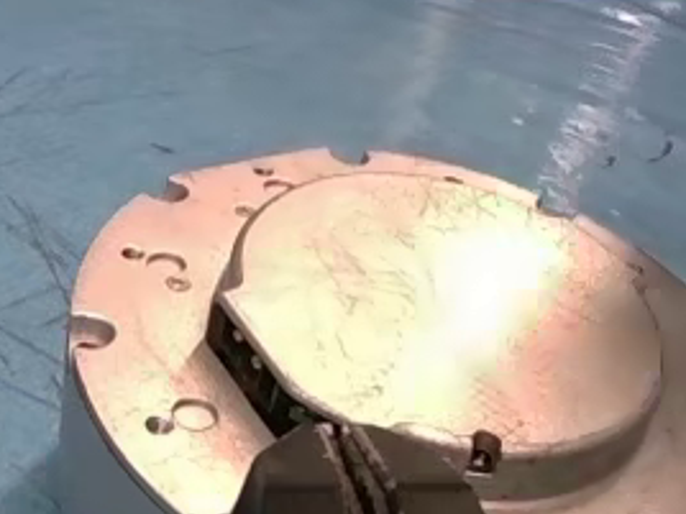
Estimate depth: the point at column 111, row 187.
8.9 inches.
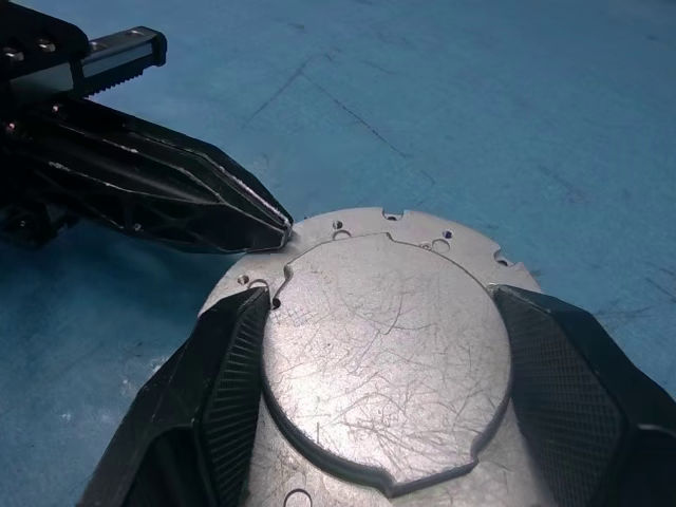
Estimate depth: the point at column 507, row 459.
3.2 inches.
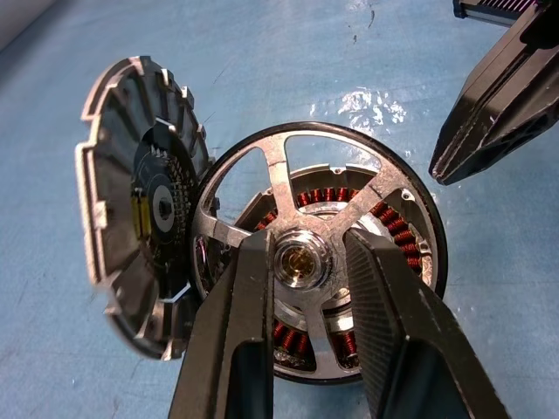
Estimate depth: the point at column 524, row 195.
6.6 inches.
